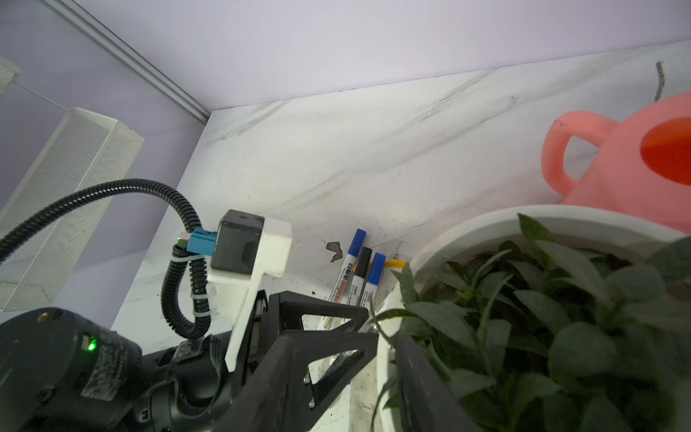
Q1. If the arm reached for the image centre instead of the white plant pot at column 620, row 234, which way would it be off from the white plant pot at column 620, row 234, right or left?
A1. left

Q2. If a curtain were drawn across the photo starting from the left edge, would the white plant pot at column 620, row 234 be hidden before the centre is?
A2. no

